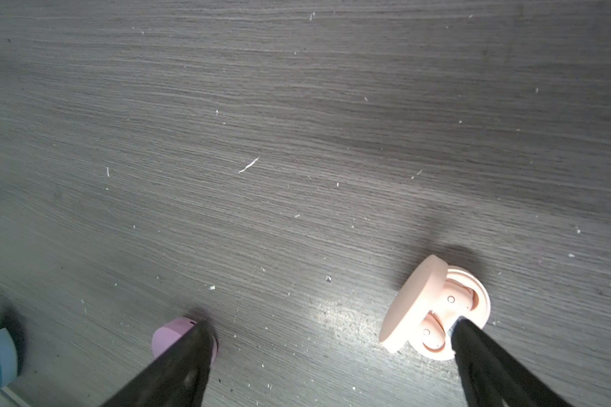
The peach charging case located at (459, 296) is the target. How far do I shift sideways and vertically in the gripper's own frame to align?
0.075 m to the right, then 0.032 m down
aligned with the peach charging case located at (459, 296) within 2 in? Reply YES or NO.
NO
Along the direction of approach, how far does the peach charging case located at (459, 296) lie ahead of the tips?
0.043 m
